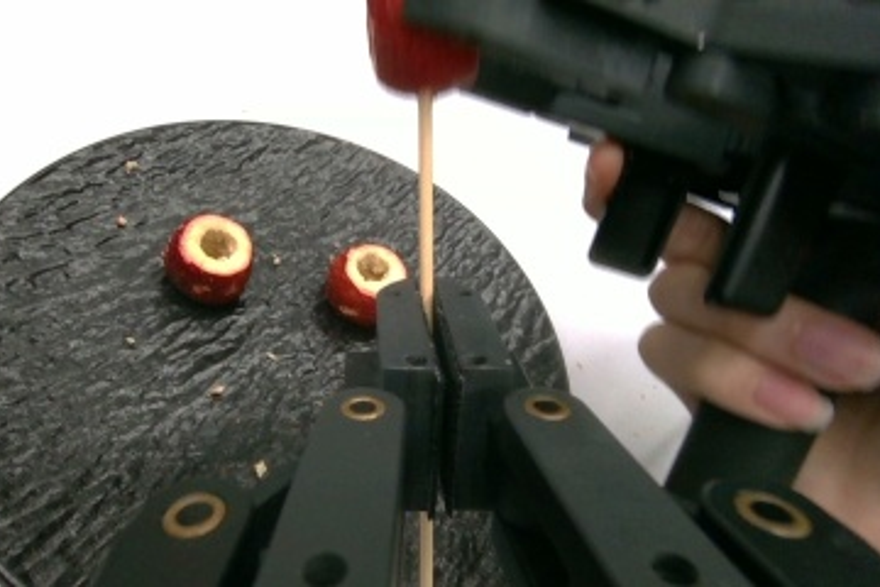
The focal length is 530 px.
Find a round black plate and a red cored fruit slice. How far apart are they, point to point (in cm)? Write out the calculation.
Round black plate: at (77, 360), depth ~ 15.6 cm
Red cored fruit slice: at (209, 250), depth ~ 18.7 cm
Difference across the image ~ 4.6 cm
Depth difference = 18.7 - 15.6 = 3.1 cm
Straight-line distance = sqrt(difference across the image**2 + depth difference**2) = sqrt(4.6**2 + 3.1**2) = 5.5 cm
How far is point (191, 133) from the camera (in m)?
0.222
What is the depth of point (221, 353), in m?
0.179
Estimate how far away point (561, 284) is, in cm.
27.2
